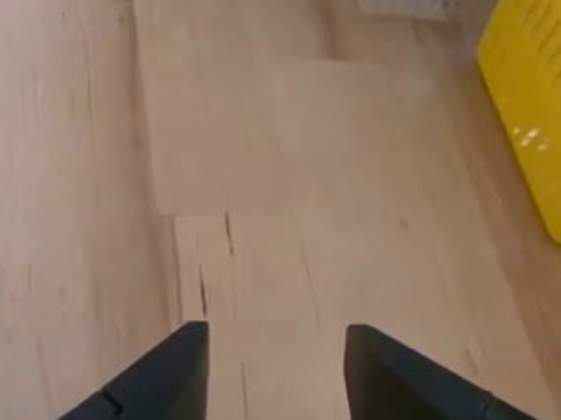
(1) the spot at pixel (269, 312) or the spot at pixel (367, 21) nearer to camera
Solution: spot at pixel (269, 312)
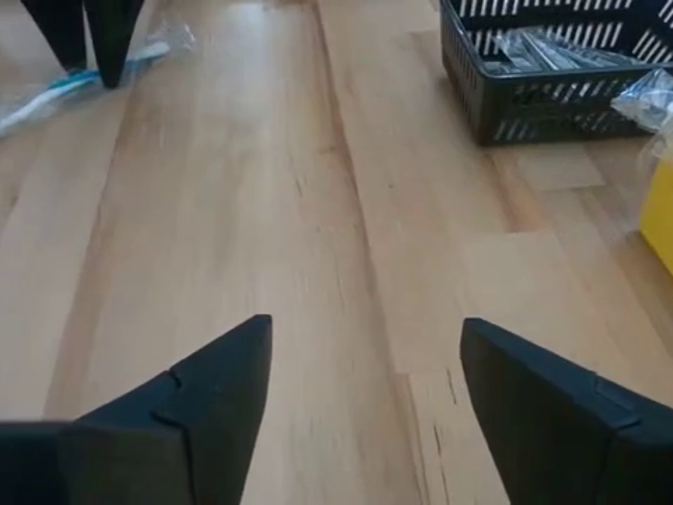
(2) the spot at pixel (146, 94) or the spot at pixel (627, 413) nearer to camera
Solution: spot at pixel (627, 413)
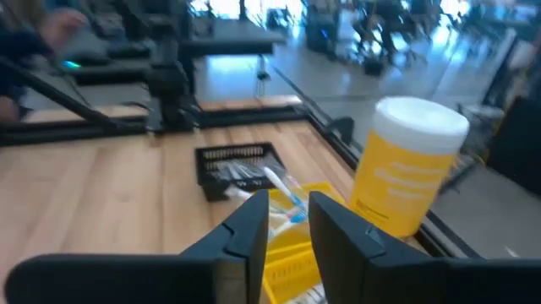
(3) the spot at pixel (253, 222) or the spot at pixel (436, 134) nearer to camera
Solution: spot at pixel (253, 222)
